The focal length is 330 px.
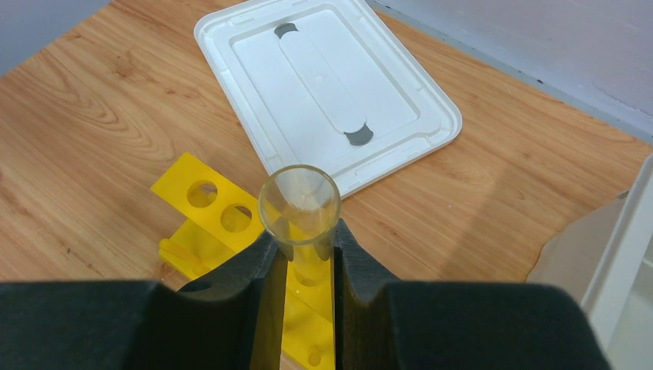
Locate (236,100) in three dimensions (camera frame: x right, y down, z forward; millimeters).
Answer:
(-100, -94, 376)

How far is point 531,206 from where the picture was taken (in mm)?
339

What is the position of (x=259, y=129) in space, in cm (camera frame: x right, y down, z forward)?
(-6.9, -5.8, 36.2)

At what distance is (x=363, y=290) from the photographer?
0.070 m

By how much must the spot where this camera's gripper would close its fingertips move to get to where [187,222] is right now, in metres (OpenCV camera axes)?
(-0.120, 0.017, 0.158)

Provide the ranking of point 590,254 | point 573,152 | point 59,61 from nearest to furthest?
point 590,254, point 573,152, point 59,61

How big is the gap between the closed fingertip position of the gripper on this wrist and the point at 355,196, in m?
0.193

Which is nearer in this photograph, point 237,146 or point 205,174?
point 205,174

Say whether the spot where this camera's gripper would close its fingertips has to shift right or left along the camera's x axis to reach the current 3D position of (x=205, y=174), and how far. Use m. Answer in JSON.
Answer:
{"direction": "left", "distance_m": 0.082}

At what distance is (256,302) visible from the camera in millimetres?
79

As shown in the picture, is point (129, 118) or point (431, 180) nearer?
point (431, 180)

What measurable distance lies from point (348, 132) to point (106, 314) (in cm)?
34.4

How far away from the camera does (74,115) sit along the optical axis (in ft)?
1.213

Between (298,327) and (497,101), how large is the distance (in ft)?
1.104

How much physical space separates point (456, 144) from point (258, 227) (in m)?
0.247

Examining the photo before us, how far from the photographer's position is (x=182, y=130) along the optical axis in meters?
0.365

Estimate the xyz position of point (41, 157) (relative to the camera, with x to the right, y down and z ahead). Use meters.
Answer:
(-0.299, -0.027, 0.347)

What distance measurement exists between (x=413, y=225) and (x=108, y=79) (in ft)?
1.279

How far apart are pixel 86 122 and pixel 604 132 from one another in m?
0.589

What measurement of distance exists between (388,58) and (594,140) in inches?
9.98

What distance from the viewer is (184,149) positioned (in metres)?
0.355

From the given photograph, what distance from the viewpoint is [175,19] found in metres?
0.434

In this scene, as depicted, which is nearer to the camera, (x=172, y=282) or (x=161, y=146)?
(x=172, y=282)

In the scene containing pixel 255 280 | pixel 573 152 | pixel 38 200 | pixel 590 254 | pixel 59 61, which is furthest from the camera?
pixel 59 61

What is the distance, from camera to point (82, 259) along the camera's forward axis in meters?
0.305

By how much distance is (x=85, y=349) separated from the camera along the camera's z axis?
0.099ft

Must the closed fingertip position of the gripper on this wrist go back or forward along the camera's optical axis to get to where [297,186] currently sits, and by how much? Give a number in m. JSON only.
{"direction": "back", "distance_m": 0.028}
